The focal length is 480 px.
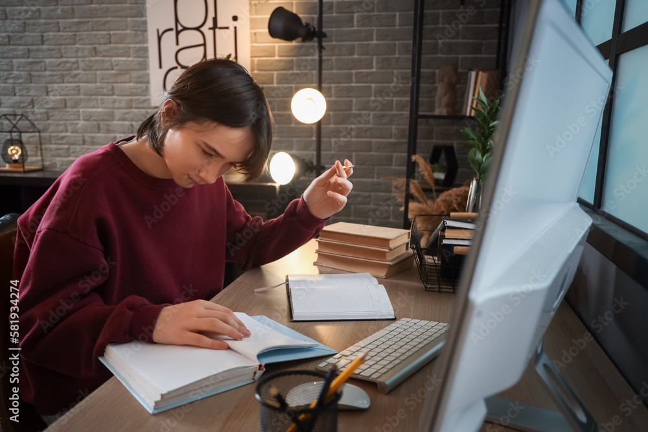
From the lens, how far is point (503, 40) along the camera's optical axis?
2.54 metres

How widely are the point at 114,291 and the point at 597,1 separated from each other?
1387mm

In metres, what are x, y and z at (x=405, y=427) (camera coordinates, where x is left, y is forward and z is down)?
(-0.10, 0.60, 0.27)

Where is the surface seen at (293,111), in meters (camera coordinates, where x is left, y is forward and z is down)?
(0.13, 1.98, -0.44)

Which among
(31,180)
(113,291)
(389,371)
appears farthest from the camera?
(31,180)

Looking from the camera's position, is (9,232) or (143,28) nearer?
(9,232)

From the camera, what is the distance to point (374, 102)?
9.10 ft

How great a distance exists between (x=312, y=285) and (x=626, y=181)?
2.32 ft

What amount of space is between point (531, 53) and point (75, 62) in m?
3.37

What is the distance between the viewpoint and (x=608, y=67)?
0.60m

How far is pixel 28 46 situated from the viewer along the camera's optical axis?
3.08 metres

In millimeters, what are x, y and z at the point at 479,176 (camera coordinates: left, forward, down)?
(-437, 1338, -111)

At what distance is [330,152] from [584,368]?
2.24m

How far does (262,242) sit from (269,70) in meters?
1.82

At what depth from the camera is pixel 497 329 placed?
0.34 m

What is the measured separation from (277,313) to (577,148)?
637 mm

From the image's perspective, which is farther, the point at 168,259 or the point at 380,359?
the point at 168,259

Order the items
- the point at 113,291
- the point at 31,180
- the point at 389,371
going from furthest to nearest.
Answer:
the point at 31,180 → the point at 113,291 → the point at 389,371

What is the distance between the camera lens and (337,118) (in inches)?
111

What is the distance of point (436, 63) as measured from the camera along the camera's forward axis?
104 inches

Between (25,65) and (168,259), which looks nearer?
(168,259)

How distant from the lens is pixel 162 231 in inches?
42.9

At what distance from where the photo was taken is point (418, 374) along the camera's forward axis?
740 millimetres
